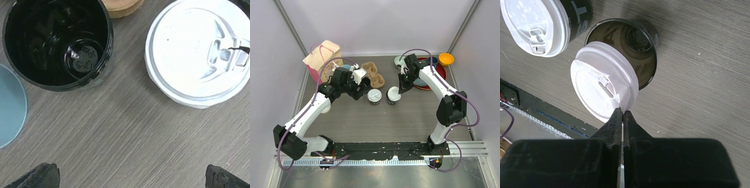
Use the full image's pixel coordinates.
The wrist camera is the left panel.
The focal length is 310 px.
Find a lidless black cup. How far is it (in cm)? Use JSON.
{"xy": [58, 34], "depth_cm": 31.5}
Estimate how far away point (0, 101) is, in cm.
29.8
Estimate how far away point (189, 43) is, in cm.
24.4
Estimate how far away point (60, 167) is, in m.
0.35
